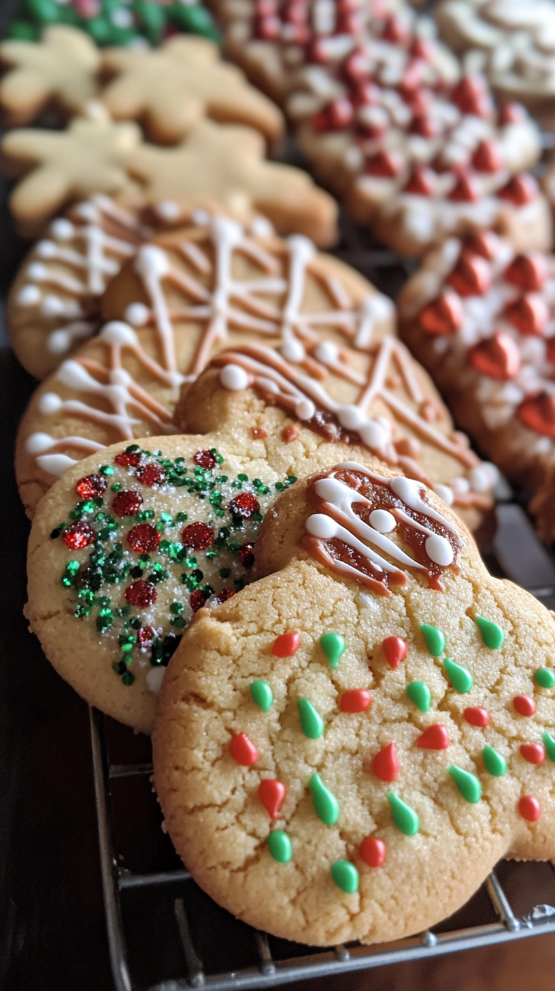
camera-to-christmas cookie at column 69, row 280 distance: 37 centimetres
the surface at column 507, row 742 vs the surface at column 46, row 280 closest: the surface at column 507, row 742
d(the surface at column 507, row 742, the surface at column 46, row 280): 18 centimetres
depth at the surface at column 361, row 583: 29 centimetres
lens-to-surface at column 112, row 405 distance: 32 centimetres
